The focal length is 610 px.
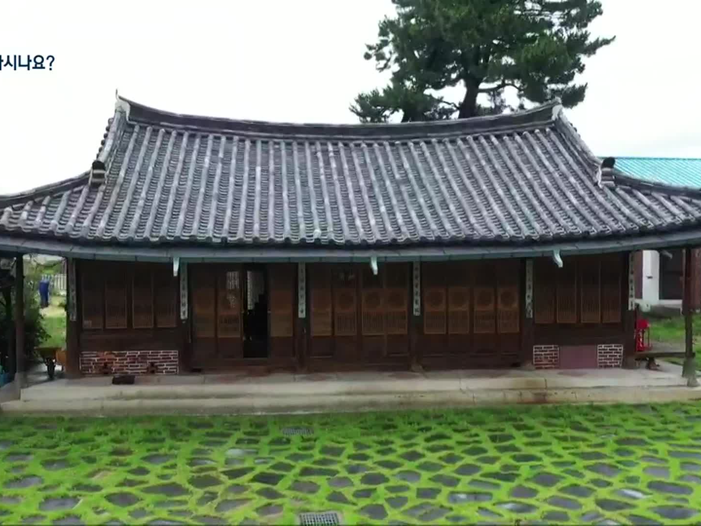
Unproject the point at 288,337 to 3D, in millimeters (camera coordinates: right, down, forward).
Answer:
(-1319, 1569, 12748)

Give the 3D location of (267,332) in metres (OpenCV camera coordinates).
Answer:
(-1.85, 1.53, 13.26)

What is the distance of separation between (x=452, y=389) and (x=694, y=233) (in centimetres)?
544

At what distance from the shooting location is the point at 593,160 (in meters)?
14.3

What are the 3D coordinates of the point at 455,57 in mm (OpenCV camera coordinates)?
(4262, -8351, 24978)

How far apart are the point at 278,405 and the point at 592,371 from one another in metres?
6.74

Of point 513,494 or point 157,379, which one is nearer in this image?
point 513,494

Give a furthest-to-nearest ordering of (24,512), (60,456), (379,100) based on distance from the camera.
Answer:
(379,100) → (60,456) → (24,512)

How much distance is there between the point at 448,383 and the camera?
12.0 metres

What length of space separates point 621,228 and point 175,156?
975cm

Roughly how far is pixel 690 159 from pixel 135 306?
2617cm

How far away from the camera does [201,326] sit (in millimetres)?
12497

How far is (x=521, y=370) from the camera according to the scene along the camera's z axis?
1310 cm

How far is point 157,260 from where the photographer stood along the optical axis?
10.7 m

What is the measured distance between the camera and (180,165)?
13640 mm

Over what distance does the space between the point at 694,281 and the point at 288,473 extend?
17.3m

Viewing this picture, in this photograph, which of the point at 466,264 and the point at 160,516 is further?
the point at 466,264

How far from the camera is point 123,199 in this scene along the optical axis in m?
12.1

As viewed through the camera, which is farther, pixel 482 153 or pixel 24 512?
pixel 482 153

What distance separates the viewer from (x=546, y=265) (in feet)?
43.7

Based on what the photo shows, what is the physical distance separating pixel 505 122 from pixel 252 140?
6.63 m

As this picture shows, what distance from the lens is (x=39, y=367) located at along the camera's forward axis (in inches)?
541

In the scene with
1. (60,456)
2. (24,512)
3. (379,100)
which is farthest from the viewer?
(379,100)
